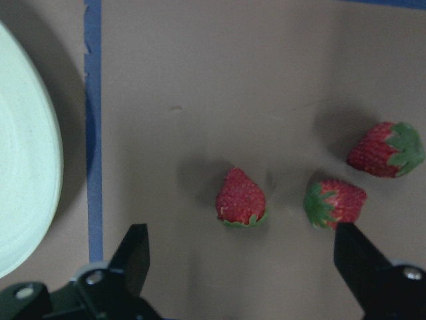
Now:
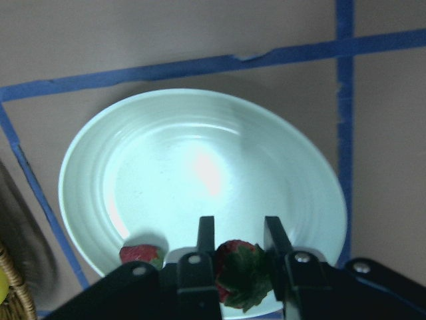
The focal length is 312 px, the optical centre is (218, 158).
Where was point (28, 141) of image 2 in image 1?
out of view
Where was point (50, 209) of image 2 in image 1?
out of view
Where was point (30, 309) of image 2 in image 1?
out of view
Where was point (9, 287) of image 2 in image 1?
out of view
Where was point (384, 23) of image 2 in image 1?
out of view
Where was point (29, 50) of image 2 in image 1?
out of view
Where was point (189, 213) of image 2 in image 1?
out of view
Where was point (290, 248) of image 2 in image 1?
on the gripper
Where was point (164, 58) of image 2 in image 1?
out of view
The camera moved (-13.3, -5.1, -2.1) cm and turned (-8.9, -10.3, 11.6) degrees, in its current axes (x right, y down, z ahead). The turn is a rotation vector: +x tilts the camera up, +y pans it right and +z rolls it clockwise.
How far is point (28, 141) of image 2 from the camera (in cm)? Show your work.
Same point in image 1: out of view, so can't triangulate
Depth by eye ≈ 23.3 cm
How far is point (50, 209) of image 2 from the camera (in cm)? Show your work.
Same point in image 1: out of view, so can't triangulate
Depth by eye ≈ 26.2 cm
